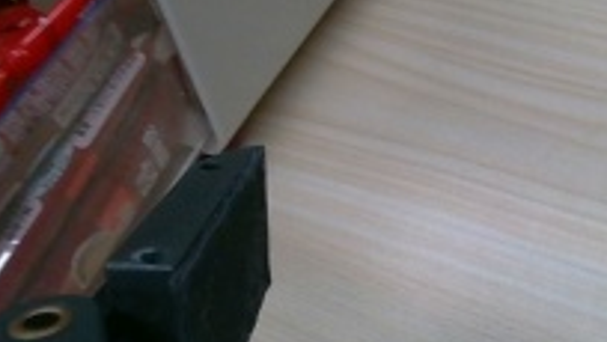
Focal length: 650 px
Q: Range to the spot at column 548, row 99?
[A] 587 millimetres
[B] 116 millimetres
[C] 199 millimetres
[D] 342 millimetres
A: [C] 199 millimetres
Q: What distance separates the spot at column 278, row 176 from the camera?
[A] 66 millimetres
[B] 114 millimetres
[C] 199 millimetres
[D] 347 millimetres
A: [C] 199 millimetres
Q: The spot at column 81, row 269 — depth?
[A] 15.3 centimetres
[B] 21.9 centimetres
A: [A] 15.3 centimetres
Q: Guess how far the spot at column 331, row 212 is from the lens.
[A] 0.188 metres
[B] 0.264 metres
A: [A] 0.188 metres
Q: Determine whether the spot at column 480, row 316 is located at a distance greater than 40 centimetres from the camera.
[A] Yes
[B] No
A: [B] No
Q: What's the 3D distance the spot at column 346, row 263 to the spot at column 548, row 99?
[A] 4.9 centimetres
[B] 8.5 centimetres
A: [B] 8.5 centimetres
